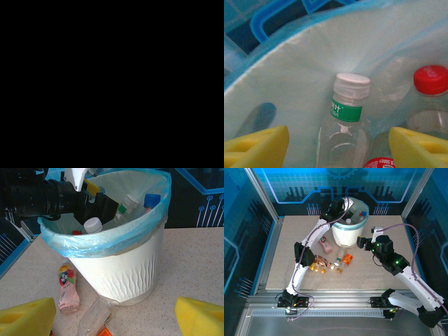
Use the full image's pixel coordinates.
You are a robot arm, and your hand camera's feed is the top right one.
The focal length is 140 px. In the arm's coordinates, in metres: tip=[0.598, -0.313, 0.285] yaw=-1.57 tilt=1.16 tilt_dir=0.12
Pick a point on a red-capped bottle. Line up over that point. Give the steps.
Red-capped bottle: at (431, 79)
Going straight down, the gripper lands at: (357, 157)
Gap right in the image ~ 0.078 m
Gap up in the image ~ 0.045 m
Image right, in the arm's axes = (cos(yaw), sin(yaw)) = (cos(-1.57), sin(-1.57)) = (0.001, -1.000)
Image up, in the arm's axes = (-sin(yaw), cos(yaw)) = (1.000, 0.001)
Move = gap right * image right + gap up * image up = 0.078 * (0.001, -1.000) + 0.045 * (1.000, 0.001) = (0.045, -0.078) m
Target = tip + move = (0.598, -0.313) + (0.045, -0.078) = (0.643, -0.391) m
Distance to move = sqrt(0.045**2 + (-0.078)**2) = 0.090 m
Lined up before moving (within 0.02 m)? 0.090 >= 0.02, so no
